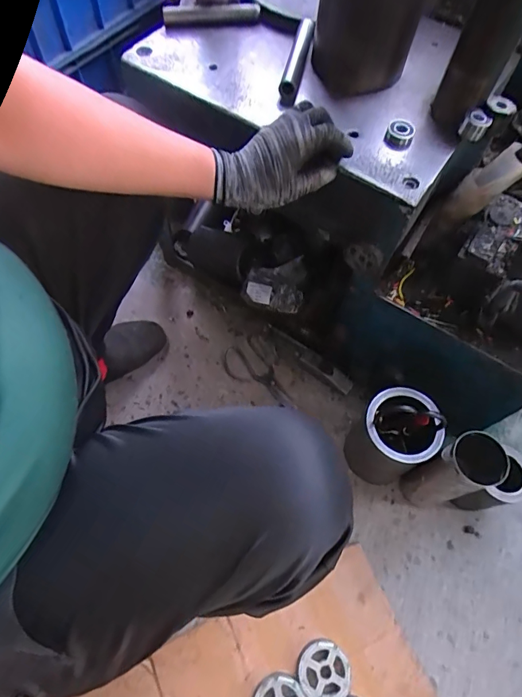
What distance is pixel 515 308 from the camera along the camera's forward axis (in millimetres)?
640

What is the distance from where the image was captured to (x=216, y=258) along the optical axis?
92.6cm

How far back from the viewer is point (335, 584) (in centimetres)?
74.4

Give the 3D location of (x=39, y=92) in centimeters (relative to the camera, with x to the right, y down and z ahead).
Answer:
(-20.0, -23.1, 40.2)

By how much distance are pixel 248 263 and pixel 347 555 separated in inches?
22.44

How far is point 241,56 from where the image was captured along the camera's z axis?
0.640m

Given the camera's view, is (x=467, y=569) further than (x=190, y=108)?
Yes

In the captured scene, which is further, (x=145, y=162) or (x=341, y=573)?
(x=341, y=573)

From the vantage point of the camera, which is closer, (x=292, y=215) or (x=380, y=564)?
(x=292, y=215)

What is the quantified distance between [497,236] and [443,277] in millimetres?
90

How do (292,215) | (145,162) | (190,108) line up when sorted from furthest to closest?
1. (292,215)
2. (190,108)
3. (145,162)

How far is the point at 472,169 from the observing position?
0.643 metres

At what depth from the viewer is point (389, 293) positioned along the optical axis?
2.305 feet

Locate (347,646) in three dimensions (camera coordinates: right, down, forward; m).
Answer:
(0.137, 0.468, 0.700)

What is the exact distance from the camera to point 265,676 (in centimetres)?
67.2

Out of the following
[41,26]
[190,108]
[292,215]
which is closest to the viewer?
[190,108]

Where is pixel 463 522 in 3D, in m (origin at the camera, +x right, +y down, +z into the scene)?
(0.365, 0.313, 0.801)

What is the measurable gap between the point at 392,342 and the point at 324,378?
20.0cm

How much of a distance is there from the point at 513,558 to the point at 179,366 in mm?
707

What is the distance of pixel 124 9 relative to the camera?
0.933m

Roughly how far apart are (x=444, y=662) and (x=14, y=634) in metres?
0.671

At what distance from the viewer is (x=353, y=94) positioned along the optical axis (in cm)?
66.6

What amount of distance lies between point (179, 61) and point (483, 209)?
0.491 meters
